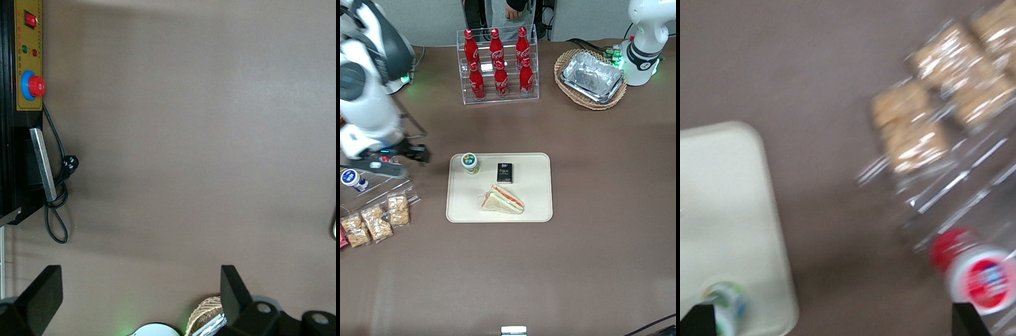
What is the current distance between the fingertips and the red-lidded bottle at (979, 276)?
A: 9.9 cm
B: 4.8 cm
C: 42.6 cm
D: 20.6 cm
D

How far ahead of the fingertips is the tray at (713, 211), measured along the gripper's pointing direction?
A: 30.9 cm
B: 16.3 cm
A

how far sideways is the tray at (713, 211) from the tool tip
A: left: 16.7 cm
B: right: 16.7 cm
A

